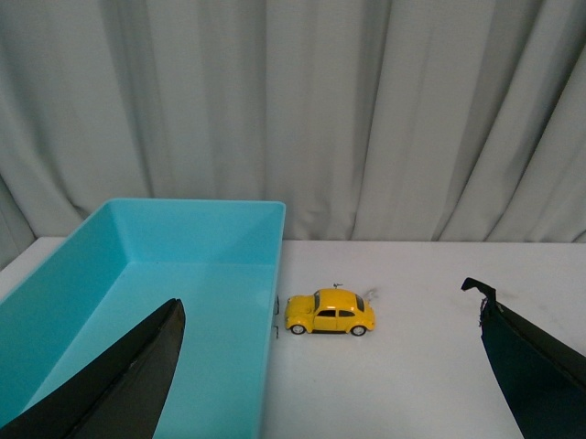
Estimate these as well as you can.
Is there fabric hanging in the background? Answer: Yes, there is.
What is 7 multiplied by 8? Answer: 56
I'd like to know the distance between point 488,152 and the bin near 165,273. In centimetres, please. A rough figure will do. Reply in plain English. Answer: 47 cm
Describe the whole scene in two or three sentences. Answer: A small yellow toy car sits on a white surface beside an open turquoise container. Pale grey curtain-like fabric hangs behind them. Dark gripper fingers reach in from the lower left and right edges.
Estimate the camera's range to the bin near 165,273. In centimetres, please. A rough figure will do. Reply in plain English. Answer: About 51 cm.
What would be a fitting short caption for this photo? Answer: Toy car beside an open container
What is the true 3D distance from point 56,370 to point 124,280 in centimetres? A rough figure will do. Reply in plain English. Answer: approx 15 cm
